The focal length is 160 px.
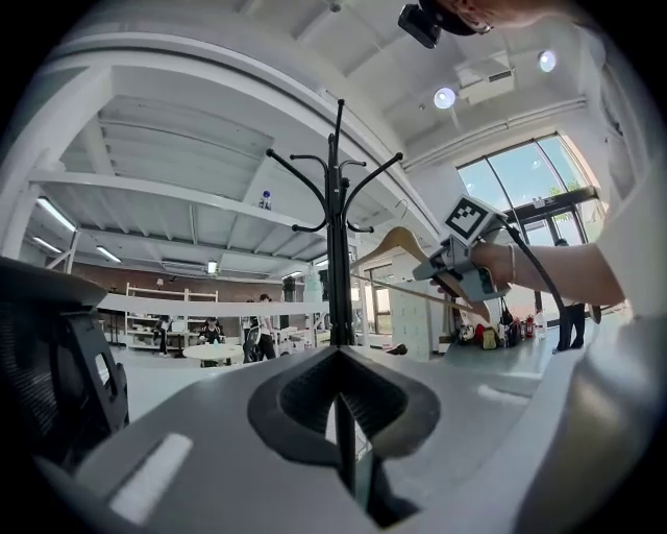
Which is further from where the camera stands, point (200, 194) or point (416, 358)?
point (416, 358)

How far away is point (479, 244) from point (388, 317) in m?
4.87

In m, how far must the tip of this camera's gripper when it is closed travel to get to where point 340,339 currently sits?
0.23

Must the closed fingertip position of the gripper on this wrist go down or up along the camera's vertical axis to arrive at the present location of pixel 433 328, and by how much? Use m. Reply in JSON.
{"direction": "down", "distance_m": 1.409}

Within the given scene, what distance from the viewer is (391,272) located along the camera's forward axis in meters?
4.57

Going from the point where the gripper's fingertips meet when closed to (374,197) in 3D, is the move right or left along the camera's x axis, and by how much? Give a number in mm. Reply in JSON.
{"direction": "right", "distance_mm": 460}

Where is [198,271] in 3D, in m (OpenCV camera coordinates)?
(-3.806, 0.151, 3.579)

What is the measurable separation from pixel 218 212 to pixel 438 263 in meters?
0.82

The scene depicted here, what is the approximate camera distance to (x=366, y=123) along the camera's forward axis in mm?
2708

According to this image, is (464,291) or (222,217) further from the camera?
(222,217)

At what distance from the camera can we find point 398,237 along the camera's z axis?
35.9 centimetres

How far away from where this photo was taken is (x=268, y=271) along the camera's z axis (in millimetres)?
4606

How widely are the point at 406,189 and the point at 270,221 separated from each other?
2.02 m

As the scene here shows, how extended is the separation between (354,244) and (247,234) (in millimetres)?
687

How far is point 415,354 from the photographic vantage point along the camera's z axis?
3.14 metres

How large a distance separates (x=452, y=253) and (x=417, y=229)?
283.1cm

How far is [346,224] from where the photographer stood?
1.281 feet

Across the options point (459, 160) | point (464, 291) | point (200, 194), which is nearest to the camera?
point (464, 291)

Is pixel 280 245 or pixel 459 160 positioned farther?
pixel 459 160

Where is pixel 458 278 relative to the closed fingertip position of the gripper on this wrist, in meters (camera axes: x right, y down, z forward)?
(0.203, -0.031, 0.120)

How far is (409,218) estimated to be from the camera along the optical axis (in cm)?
223.3

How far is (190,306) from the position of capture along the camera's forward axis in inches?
15.39

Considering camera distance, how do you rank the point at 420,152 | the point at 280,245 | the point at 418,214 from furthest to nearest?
1. the point at 420,152
2. the point at 418,214
3. the point at 280,245

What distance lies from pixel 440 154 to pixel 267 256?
4.62m

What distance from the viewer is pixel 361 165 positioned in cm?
55.6

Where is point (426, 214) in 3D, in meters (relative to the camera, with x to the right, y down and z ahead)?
(1.693, -0.962, 2.595)

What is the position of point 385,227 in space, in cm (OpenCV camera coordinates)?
(102.3, -78.8, 309.2)
